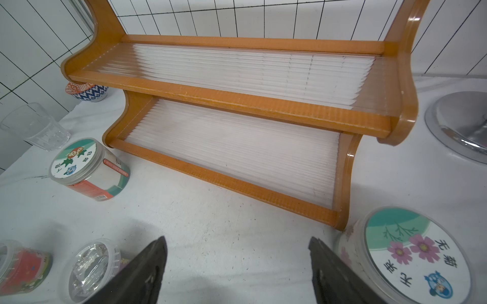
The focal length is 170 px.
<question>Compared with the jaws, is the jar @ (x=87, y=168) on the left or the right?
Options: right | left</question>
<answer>left</answer>
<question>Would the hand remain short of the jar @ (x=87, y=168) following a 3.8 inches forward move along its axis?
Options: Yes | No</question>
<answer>Yes</answer>
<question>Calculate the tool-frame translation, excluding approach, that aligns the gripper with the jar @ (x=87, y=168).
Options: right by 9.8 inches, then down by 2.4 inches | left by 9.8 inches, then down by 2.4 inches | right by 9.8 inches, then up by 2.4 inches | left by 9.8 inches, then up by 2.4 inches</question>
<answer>left by 9.8 inches, then down by 2.4 inches</answer>
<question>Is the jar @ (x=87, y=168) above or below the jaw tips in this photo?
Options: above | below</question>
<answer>above</answer>
